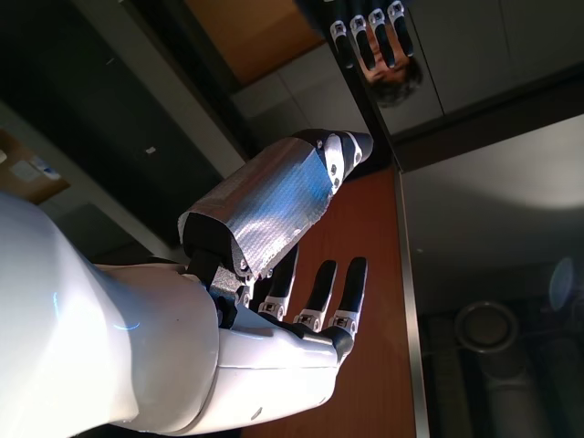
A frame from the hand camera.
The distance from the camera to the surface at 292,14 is 2.00 m.
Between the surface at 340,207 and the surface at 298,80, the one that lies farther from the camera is the surface at 298,80.
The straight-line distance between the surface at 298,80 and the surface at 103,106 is 1.39 m.
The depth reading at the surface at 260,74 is 2.26 m.
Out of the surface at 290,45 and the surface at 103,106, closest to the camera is the surface at 290,45.
